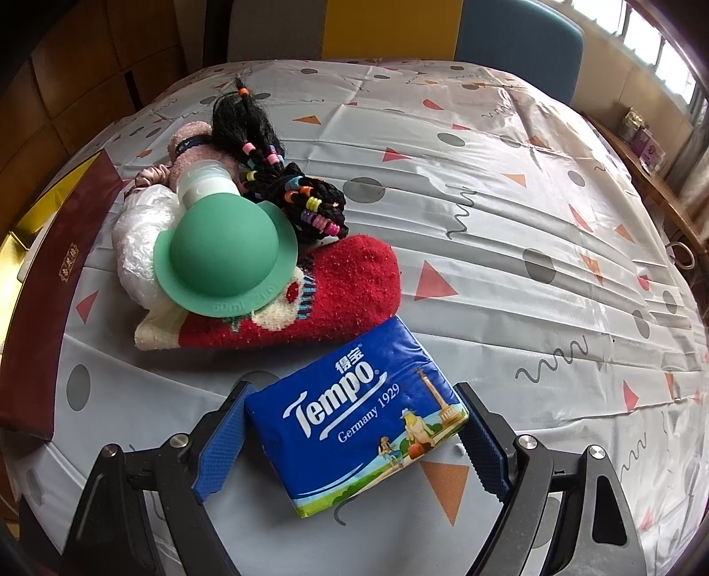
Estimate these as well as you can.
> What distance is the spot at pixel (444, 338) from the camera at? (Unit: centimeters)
About 13.6 centimeters from the camera.
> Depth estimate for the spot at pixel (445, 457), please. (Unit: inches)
4.2 inches.
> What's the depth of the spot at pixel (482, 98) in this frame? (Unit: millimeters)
I'd say 294 millimeters.
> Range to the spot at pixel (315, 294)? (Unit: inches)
About 4.8 inches.
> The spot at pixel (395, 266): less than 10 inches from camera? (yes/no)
Yes.
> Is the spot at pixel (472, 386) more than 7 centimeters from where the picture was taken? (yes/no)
Yes.
